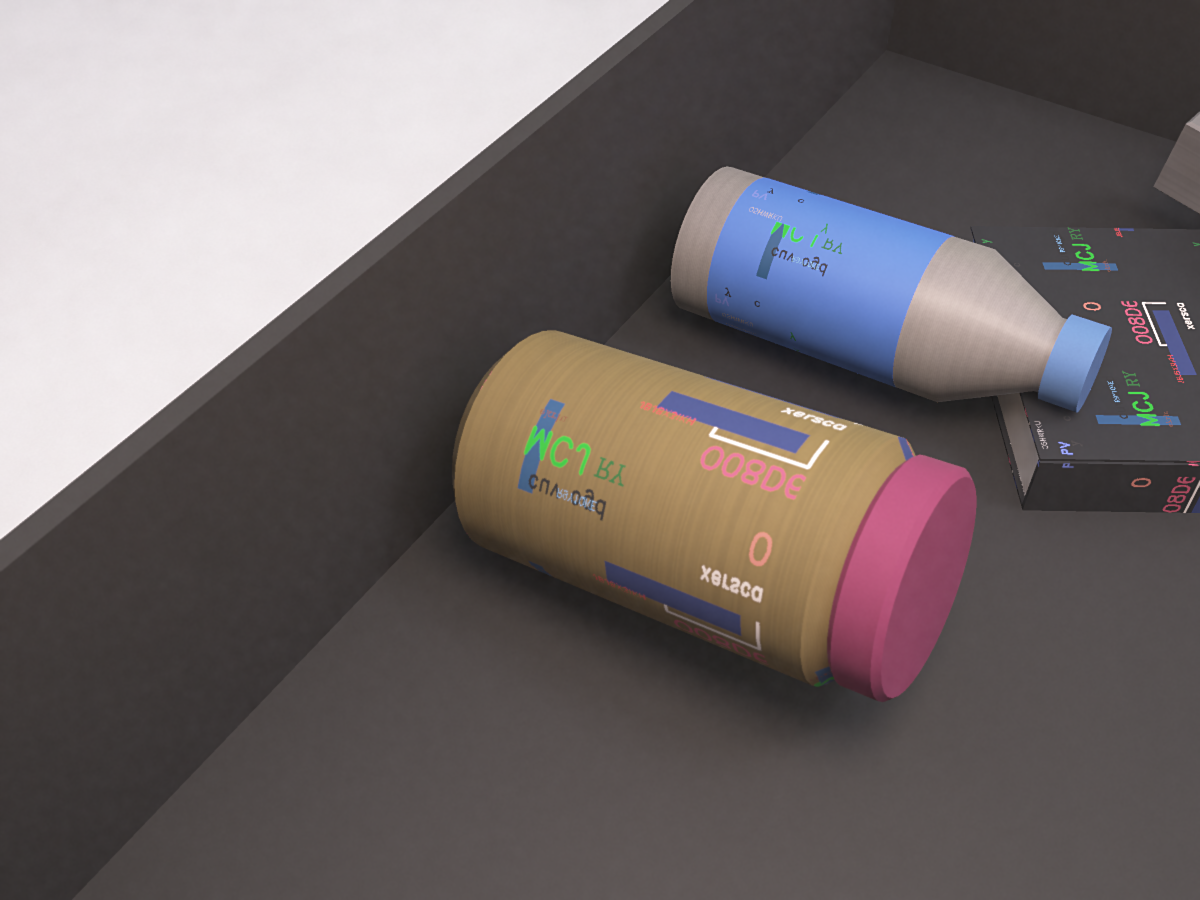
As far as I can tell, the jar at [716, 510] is thirty-four centimetres from the camera.
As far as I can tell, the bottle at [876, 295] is forty-four centimetres from the camera.
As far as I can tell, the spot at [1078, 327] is forty-three centimetres from the camera.
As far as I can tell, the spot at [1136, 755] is thirty-nine centimetres from the camera.
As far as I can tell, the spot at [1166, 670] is forty-one centimetres from the camera.
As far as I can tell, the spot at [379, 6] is sixty-nine centimetres from the camera.
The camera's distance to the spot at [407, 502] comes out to forty-two centimetres.
